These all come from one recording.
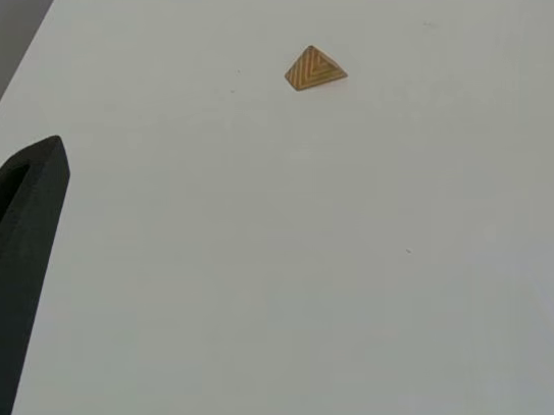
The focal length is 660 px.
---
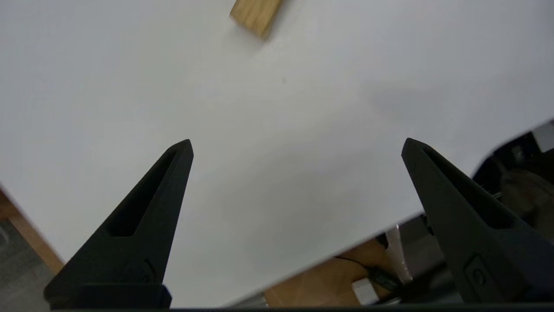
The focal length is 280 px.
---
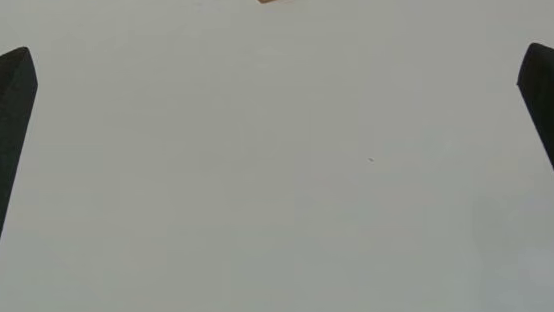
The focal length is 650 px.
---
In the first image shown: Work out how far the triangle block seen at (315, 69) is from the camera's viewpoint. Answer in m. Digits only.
0.548
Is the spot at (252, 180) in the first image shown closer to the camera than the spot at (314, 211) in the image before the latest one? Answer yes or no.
No
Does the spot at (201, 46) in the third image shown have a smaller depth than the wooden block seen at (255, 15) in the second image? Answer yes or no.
No
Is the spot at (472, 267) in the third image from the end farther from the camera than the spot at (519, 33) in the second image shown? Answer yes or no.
Yes
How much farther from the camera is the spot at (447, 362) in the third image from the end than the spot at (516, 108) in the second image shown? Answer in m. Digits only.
0.122
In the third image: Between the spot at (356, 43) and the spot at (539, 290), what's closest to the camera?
spot at (539, 290)
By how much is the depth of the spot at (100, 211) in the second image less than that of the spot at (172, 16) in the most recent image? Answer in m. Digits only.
0.228
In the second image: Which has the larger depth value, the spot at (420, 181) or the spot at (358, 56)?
spot at (358, 56)
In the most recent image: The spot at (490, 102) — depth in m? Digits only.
0.459
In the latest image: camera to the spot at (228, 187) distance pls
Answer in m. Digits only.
0.402
